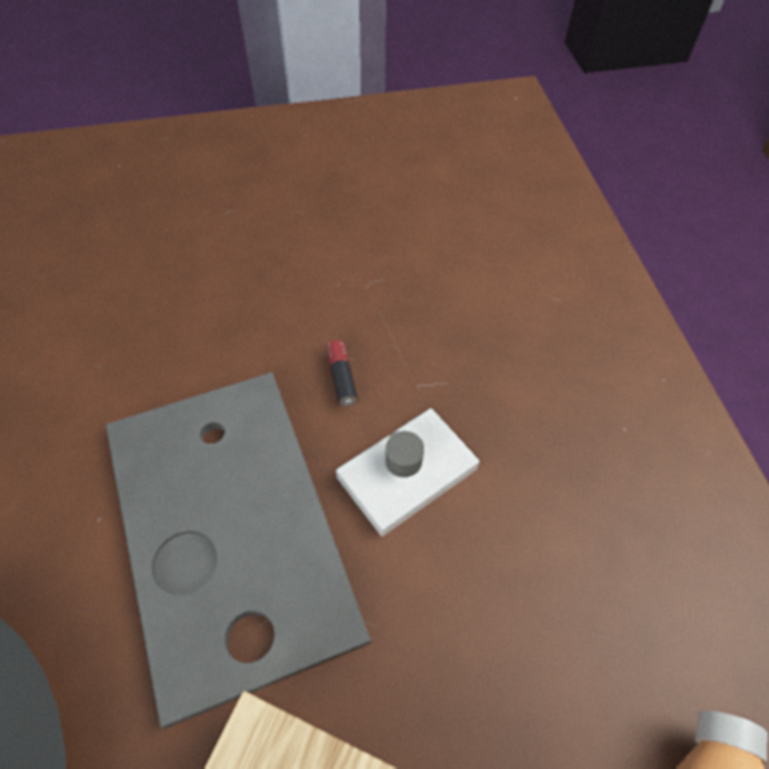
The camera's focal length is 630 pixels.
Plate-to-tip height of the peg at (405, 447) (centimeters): 1.8 cm
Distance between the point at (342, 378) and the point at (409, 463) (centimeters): 8.8 cm
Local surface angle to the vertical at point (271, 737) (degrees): 90°
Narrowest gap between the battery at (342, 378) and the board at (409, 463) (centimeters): 3.8 cm
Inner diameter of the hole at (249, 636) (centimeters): 2.8 cm
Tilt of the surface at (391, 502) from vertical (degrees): 90°
